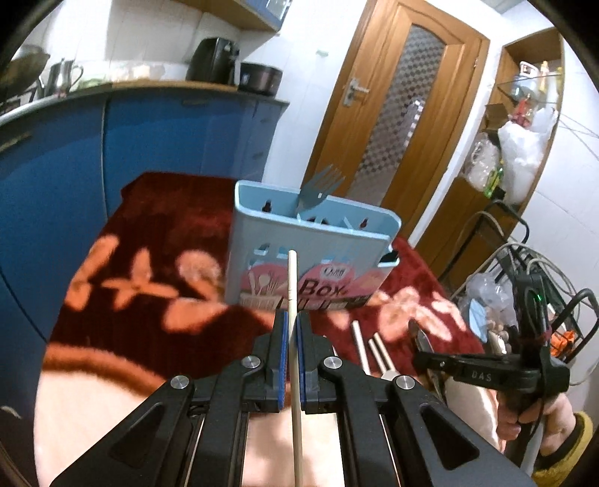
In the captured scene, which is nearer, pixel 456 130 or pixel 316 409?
pixel 316 409

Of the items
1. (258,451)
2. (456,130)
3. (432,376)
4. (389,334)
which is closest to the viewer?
(258,451)

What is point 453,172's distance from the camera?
1.167m

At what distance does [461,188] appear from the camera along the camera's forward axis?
101.2cm

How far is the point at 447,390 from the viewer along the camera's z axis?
7.57 inches

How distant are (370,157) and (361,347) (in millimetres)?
1296

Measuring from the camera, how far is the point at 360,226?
27.7 cm

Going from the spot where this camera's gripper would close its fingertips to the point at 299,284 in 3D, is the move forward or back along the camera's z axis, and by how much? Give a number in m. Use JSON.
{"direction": "forward", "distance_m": 0.093}

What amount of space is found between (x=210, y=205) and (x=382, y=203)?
1.306 metres

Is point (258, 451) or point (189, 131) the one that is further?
point (189, 131)

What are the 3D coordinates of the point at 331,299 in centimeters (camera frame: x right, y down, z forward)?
(4.2, 4.9, 25.6)

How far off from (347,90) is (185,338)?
4.384 feet

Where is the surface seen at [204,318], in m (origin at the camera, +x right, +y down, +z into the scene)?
(-0.085, 0.059, 0.202)

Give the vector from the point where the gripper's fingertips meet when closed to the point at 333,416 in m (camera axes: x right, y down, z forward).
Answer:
(0.034, 0.103, 0.033)

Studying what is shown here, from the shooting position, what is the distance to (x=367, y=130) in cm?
114.1

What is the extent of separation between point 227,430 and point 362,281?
221 millimetres

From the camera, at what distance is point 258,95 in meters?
0.931

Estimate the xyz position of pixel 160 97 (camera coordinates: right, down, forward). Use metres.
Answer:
(-0.389, -0.461, 0.471)

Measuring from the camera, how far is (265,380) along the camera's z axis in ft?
0.243

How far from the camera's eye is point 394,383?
66 millimetres

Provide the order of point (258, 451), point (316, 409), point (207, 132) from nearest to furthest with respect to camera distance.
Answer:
point (316, 409)
point (258, 451)
point (207, 132)

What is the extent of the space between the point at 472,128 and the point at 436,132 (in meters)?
0.278

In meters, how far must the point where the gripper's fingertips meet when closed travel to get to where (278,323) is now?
0.023

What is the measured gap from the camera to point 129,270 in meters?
0.225

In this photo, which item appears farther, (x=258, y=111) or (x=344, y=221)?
(x=258, y=111)

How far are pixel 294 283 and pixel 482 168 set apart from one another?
137.0cm

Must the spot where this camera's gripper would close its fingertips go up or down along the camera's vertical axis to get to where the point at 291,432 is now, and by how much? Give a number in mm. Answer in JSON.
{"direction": "down", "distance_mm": 104}
